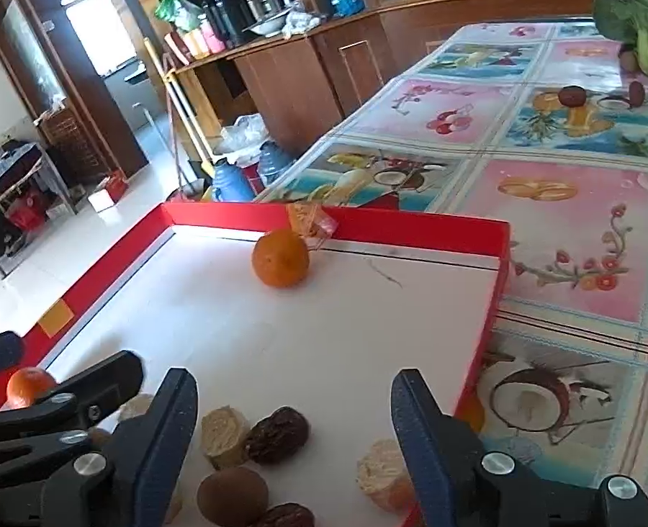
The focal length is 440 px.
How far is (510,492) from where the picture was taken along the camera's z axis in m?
0.066

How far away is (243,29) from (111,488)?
172.6 cm

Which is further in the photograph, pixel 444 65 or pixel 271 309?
pixel 444 65

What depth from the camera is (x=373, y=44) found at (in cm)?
134.8

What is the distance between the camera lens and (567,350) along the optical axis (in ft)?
0.542

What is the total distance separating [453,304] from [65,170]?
14.706 feet

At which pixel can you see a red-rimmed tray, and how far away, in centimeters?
(345, 218), 24.9 centimeters

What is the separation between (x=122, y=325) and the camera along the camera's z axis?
264mm

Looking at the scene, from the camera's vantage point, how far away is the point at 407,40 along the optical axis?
1.301 metres

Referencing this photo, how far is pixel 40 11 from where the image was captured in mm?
2504

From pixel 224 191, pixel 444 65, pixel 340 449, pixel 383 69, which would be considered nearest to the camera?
pixel 340 449

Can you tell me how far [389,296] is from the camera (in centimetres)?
21.9

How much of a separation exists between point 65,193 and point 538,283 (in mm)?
3776

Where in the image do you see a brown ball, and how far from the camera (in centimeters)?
[232,497], 13.3 centimeters

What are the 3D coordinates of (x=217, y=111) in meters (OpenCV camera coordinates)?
(-0.501, -0.731, 1.995)

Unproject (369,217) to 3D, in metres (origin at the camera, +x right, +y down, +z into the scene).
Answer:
(0.025, -0.025, 0.240)

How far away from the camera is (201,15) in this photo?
5.112 feet

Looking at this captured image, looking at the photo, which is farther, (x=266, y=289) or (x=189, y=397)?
(x=266, y=289)

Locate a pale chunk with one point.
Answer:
(382,476)

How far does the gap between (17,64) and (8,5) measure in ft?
2.202
